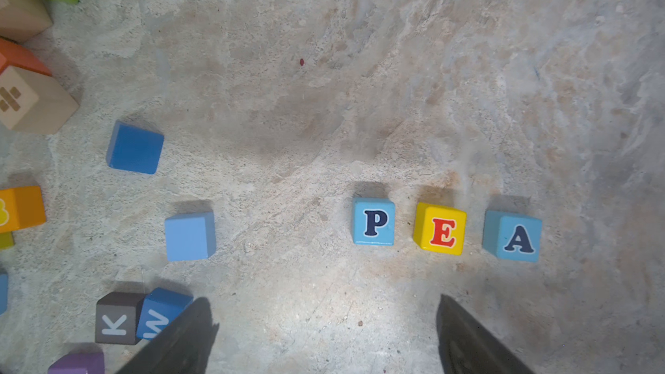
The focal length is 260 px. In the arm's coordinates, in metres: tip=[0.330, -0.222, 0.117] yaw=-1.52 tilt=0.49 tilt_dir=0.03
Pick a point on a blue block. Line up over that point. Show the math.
Blue block: pixel (511, 230)
Where the gripper would land: (326, 226)
Error right in the picture ≈ 0.127 m
Error up in the picture ≈ 0.001 m
Picture right, in the arm's axes = (cos(yaw), sin(yaw)) = (cos(-1.52), sin(-1.52)) = (0.051, -0.999)
Picture up, in the arm's axes = (-sin(yaw), cos(yaw)) = (0.999, 0.051)
Move = error right * picture right + error up * picture up = 0.127 * (0.051, -0.999) + 0.001 * (0.999, 0.051) = (0.007, -0.127) m
Target = tip + move = (0.330, -0.222) + (0.007, -0.127) = (0.337, -0.349) m
Length of the move = sqrt(0.007^2 + (-0.127)^2) = 0.127 m
Lined up before the move (within 0.02 m)? 0.127 >= 0.02, so no
